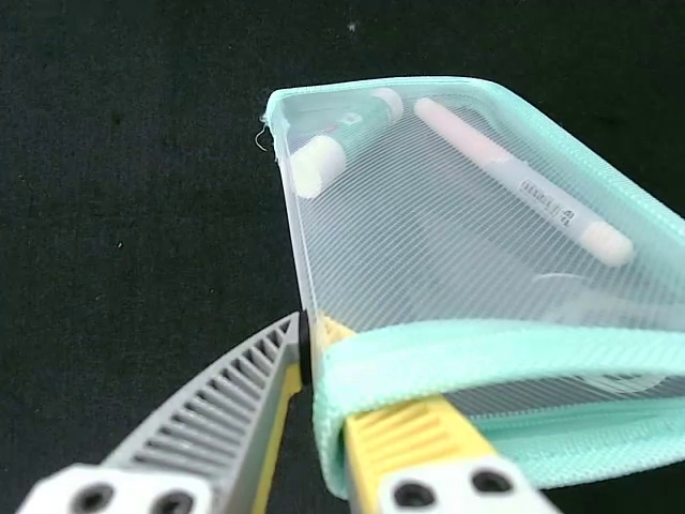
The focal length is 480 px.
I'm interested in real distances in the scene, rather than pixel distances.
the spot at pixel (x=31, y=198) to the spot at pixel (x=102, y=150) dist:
4.7 cm
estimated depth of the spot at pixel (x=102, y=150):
28.2 cm
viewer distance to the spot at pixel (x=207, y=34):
30.1 cm
